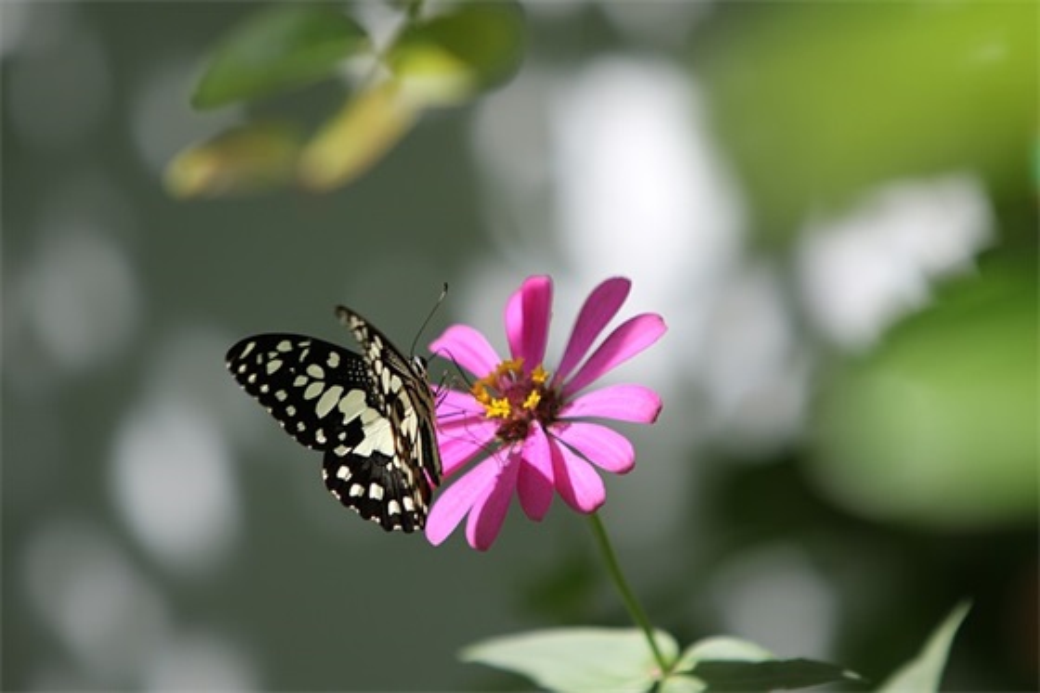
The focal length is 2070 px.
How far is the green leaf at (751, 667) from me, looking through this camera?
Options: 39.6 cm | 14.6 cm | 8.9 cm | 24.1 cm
39.6 cm
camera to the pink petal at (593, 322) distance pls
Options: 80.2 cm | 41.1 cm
41.1 cm
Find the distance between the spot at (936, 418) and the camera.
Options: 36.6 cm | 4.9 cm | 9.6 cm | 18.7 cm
36.6 cm
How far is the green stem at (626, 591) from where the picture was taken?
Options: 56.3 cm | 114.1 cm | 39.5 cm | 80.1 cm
39.5 cm
